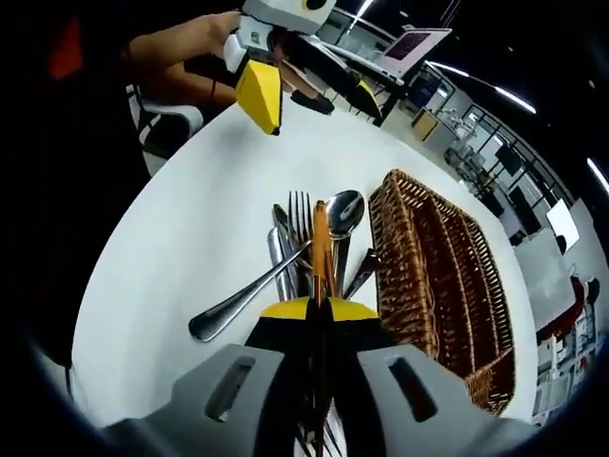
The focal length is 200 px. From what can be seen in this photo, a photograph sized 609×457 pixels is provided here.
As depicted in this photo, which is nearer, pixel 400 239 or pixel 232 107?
pixel 400 239

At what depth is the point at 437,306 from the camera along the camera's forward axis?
18.5cm

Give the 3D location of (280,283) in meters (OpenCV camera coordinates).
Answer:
(-0.027, 0.054, 0.148)

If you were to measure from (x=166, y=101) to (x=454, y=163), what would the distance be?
17.541 feet

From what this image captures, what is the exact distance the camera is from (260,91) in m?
0.089

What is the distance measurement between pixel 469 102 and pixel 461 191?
237.89 inches

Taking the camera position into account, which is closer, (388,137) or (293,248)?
(293,248)

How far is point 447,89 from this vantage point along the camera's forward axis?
13.303 ft

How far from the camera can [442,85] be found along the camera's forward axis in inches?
159.98

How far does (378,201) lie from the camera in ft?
0.805

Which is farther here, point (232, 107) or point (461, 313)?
point (232, 107)

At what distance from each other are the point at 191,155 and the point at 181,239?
0.105 metres

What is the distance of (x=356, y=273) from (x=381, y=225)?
7.1 centimetres

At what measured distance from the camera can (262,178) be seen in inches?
8.29

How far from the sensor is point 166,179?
0.508ft

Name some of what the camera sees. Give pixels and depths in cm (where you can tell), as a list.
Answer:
- wicker tray (439, 276): 20.2 cm
- wooden-handled utensil (321, 243)

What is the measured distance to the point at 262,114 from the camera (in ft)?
0.305

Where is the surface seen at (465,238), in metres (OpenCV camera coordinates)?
(0.245, 0.040, 0.257)
